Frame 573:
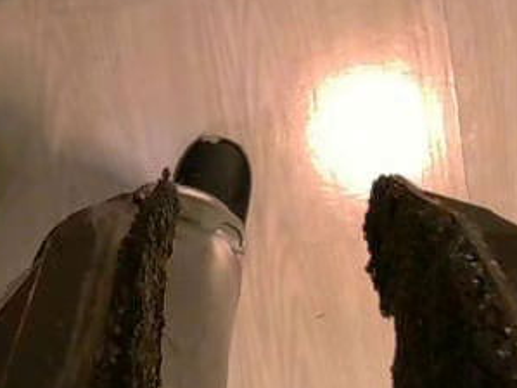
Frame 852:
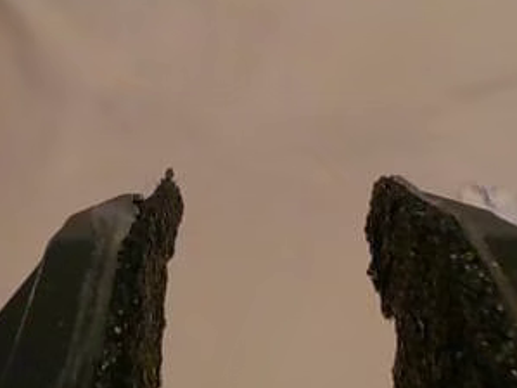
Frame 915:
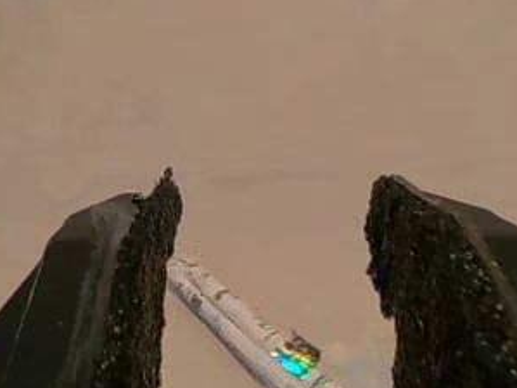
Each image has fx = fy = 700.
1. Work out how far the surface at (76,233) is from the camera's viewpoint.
about 0.081 meters
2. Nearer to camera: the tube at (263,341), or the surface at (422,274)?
the surface at (422,274)
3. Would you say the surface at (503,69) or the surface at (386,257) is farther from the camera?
the surface at (503,69)
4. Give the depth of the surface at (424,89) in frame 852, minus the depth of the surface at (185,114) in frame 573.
-0.181 meters
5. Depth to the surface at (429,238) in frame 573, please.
about 0.089 meters
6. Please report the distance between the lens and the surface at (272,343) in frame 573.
about 0.639 meters
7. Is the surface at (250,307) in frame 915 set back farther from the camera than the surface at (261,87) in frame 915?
no
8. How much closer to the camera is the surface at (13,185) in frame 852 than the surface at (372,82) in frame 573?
0.202 meters
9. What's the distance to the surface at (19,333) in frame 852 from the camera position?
about 0.069 meters
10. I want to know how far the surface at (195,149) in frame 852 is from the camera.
about 0.416 meters
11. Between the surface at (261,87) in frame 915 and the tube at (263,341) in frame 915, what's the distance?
about 0.256 meters
